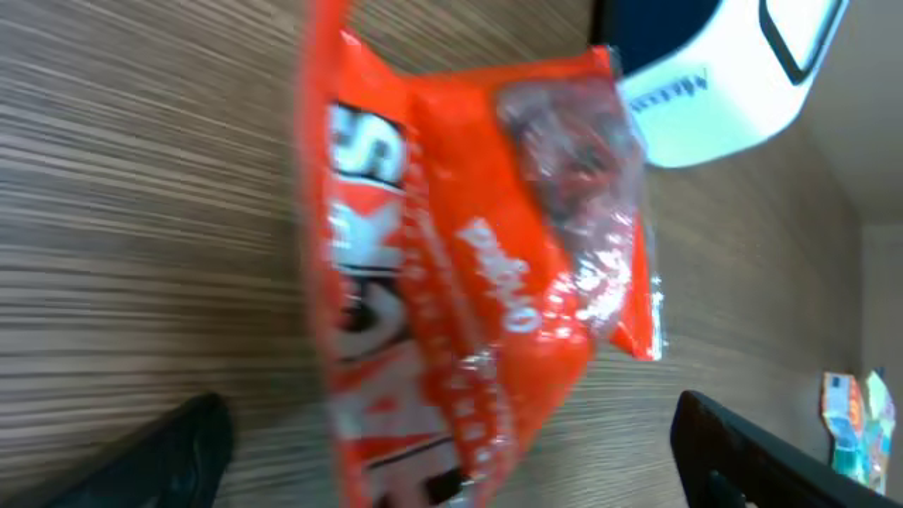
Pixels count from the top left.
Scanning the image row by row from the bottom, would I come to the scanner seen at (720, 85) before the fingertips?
Nope.
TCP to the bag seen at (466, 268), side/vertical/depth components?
Travel 4 mm to the right, 29 mm up and 11 mm forward.
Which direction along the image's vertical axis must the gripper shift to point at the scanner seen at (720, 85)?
Up, in the camera frame.
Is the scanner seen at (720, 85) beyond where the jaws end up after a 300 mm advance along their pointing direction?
nope
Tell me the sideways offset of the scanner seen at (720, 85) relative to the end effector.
99 mm to the right, more or less.
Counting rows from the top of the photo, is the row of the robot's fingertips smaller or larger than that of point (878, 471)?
The row number is smaller for the robot's fingertips.
